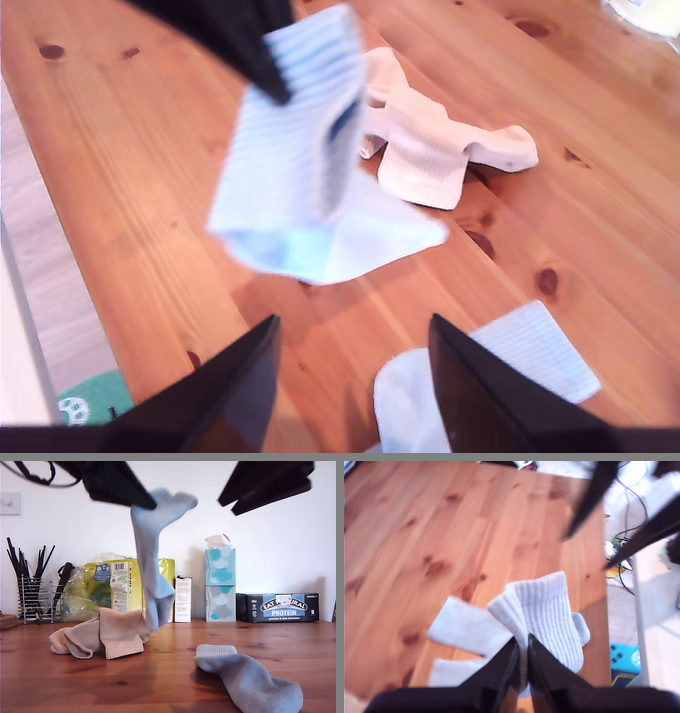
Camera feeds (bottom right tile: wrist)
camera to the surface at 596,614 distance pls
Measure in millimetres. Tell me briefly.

Depth: 387 mm.

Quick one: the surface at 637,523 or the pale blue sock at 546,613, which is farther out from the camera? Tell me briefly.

The surface at 637,523, it's more distant.

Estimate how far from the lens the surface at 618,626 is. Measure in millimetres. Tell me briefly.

The camera is 1202 mm from the surface at 618,626.

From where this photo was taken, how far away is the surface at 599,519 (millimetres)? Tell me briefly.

518 mm or so.

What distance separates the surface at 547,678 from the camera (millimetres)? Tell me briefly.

84 mm from the camera.

